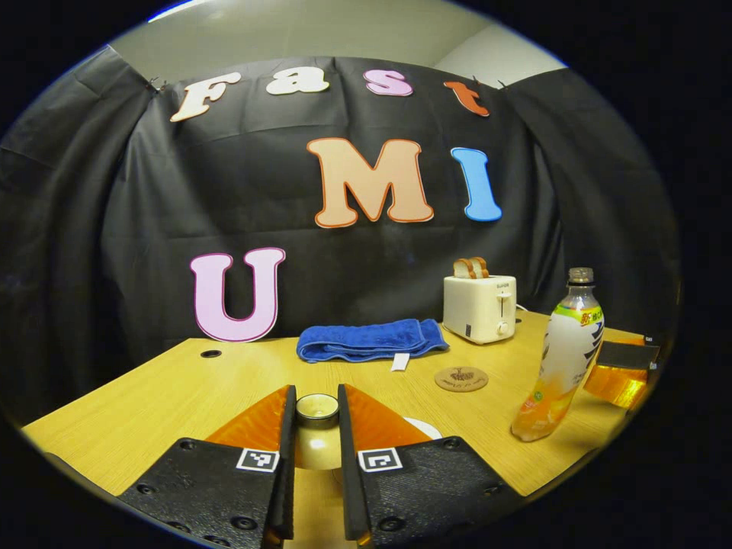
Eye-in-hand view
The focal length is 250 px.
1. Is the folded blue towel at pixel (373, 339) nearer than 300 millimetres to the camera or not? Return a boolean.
False
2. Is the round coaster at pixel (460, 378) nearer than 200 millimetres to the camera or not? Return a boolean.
False
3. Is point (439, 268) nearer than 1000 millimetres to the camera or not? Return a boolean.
True
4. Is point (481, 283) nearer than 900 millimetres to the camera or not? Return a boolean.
True
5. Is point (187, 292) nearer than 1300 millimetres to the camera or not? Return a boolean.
True
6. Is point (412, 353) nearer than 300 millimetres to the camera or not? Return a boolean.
False
